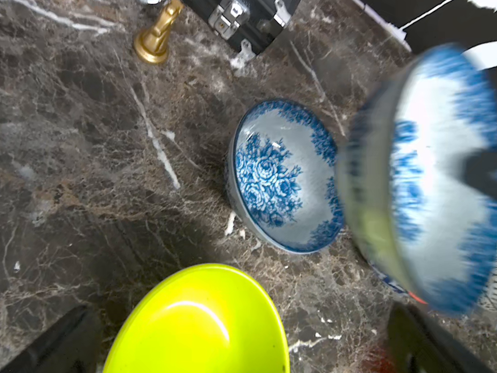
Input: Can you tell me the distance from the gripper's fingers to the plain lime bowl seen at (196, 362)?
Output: 13.8 cm
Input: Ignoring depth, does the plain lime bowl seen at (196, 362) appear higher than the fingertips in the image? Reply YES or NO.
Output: NO
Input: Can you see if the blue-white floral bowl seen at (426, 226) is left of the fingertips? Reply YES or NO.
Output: NO
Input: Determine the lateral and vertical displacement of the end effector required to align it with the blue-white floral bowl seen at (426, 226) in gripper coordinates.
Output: right 11.0 cm and down 3.3 cm
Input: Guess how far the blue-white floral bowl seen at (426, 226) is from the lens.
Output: 18.1 cm
